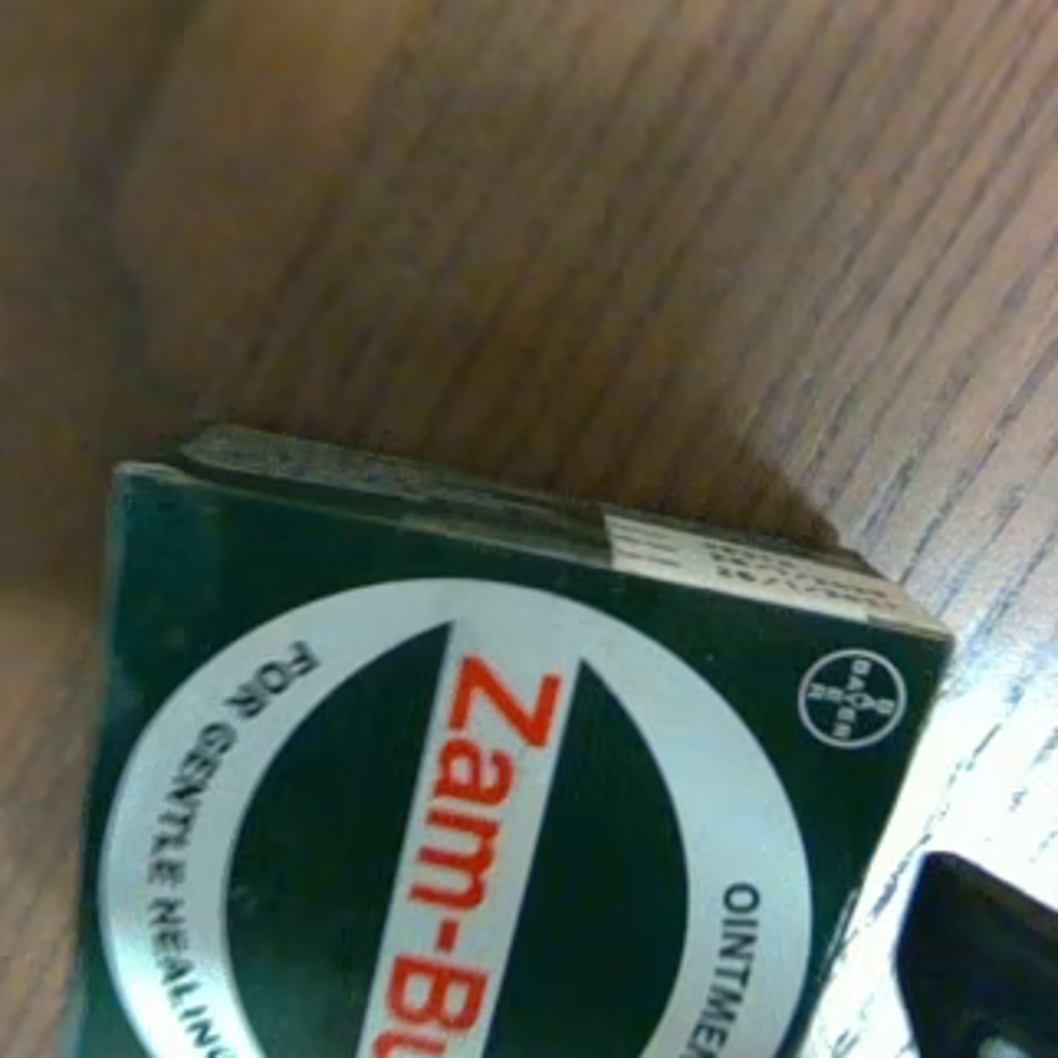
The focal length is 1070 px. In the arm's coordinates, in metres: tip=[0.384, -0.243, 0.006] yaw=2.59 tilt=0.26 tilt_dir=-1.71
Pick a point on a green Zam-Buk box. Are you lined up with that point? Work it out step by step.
Green Zam-Buk box: at (491, 829)
Spot straight below the gripper: (382, 935)
Gap right in the picture ≈ 0.009 m
Gap up in the picture ≈ 0.016 m
Picture right, in the arm's axes = (cos(yaw), sin(yaw)) = (cos(2.59), sin(2.59)) = (-0.852, 0.524)
Picture up, in the arm's axes = (-sin(yaw), cos(yaw)) = (-0.524, -0.852)
Move = gap right × picture right + gap up × picture up = 0.009 × (-0.852, 0.524) + 0.016 × (-0.524, -0.852) = (-0.016, -0.009) m
Target = tip + move = (0.384, -0.243) + (-0.016, -0.009) = (0.368, -0.252) m
Length of the move = √((-0.016)² + (-0.009)²) = 0.018 m
Lined up (within 0.02 m)? 0.018 < 0.02, so yes
